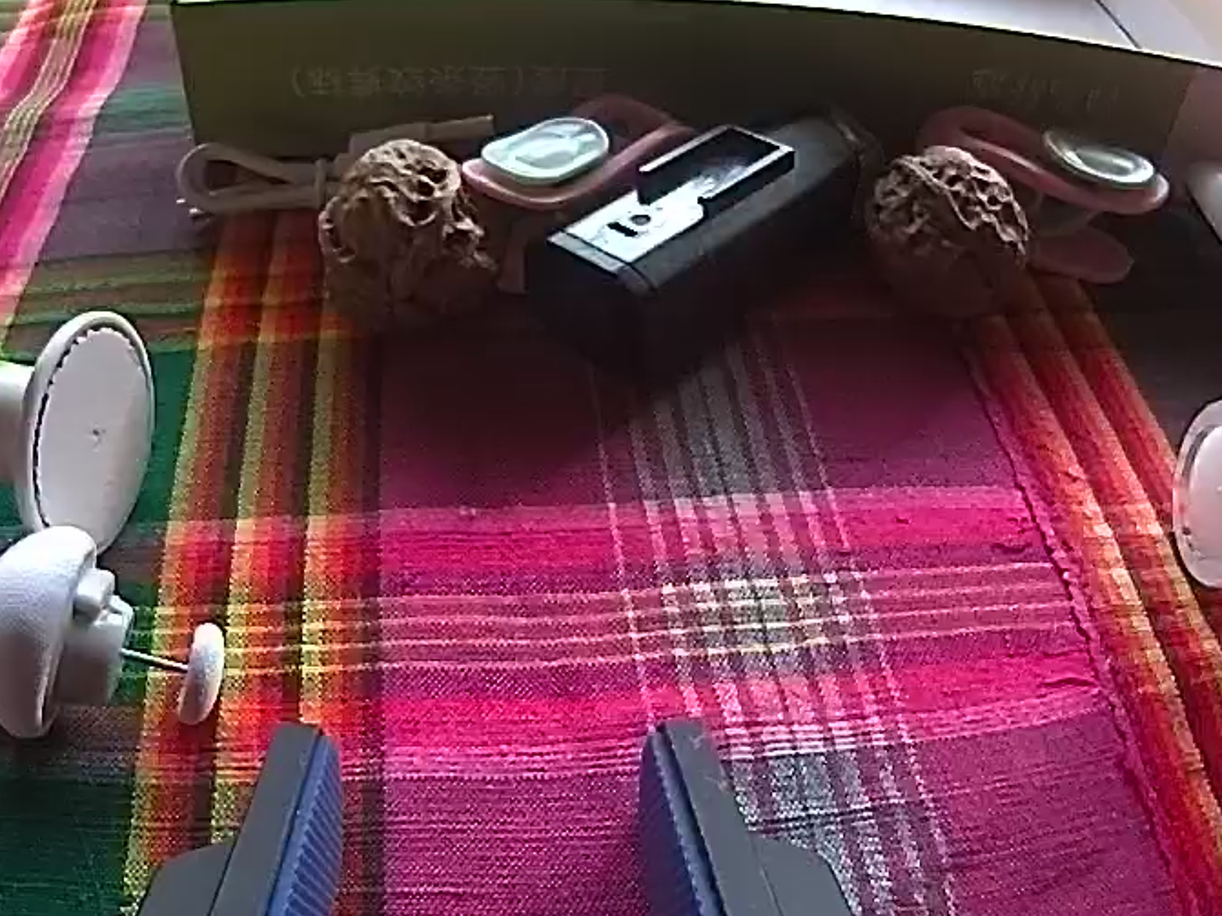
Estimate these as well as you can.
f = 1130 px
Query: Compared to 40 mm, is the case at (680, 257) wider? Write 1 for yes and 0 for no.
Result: 0
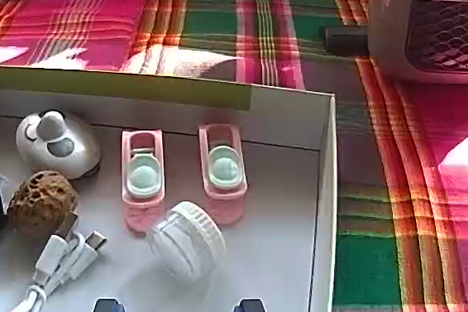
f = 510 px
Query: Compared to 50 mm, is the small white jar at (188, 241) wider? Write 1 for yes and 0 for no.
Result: 0
